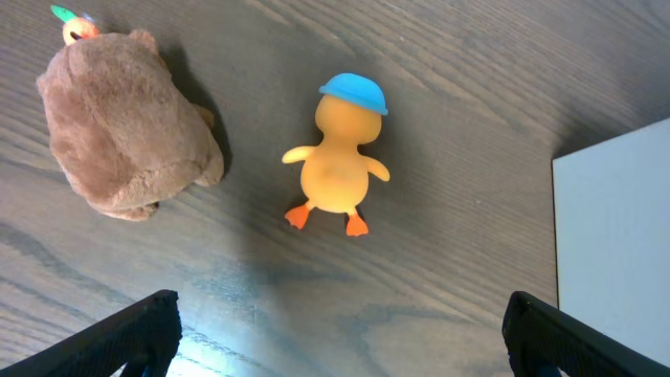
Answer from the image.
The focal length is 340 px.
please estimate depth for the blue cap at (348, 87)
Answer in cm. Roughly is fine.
24
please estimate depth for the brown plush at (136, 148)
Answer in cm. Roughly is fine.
18
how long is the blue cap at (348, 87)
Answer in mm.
42
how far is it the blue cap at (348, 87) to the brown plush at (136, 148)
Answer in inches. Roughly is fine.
5
